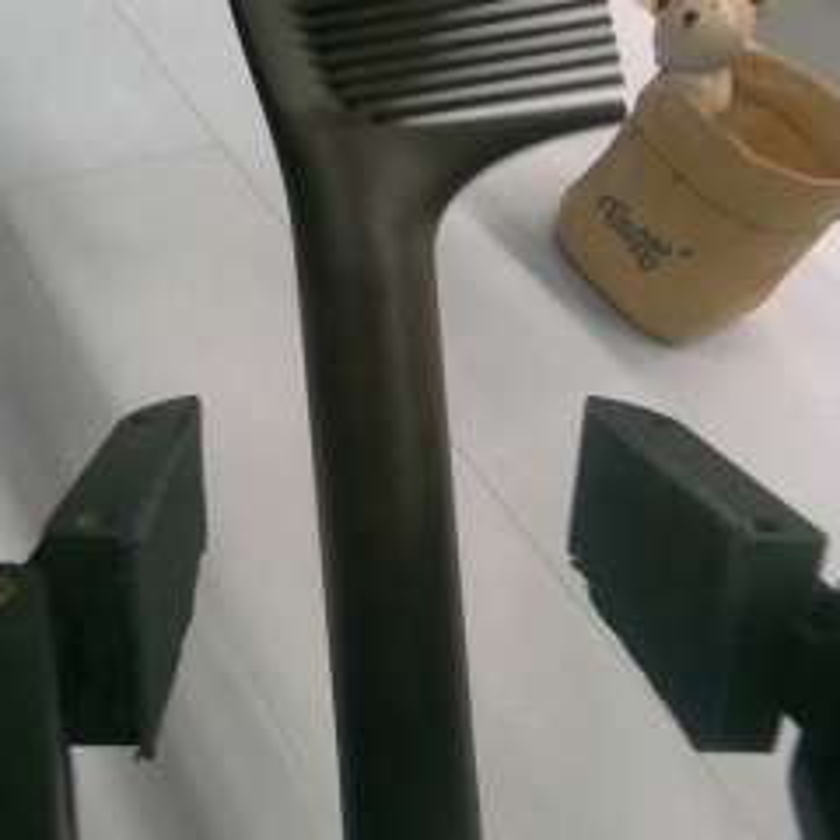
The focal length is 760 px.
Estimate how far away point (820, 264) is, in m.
0.332
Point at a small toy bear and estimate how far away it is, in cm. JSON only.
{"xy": [701, 47], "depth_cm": 22.7}
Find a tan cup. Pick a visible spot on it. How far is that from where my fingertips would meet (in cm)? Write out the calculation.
Where the fingertips would meet: pixel (381, 463), depth ≈ 11.2 cm
Tan cup: pixel (712, 197), depth ≈ 23.9 cm
Forward = object depth - fingertip depth = 23.9 - 11.2 = 12.7 cm
Right of the fingertips ≈ 11.5 cm
Down from the fingertips ≈ -7.6 cm
Straight-line distance = √(forward² + right² + down²) = √(12.7² + 11.5² + (-7.6)²) = 18.7 cm
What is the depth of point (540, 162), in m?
0.340
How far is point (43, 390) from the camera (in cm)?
22.8
